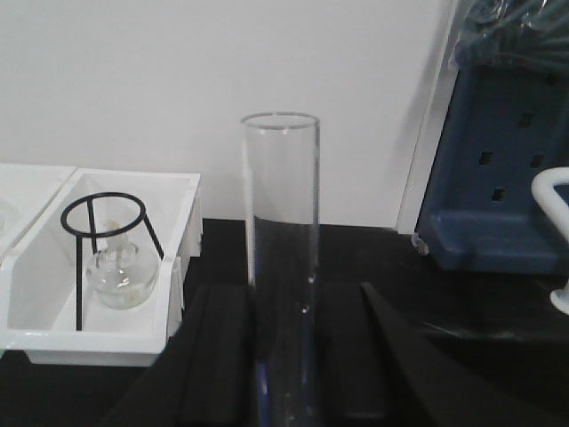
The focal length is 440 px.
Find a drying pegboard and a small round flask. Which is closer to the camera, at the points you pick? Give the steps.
Drying pegboard: pixel (483, 222), depth ~ 62.2 cm
Small round flask: pixel (121, 270), depth ~ 48.5 cm
Compare the depths: 48.5 < 62.2
Closer to the camera: small round flask
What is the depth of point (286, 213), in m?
0.10
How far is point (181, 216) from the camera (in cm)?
48.5
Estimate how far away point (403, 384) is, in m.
0.07
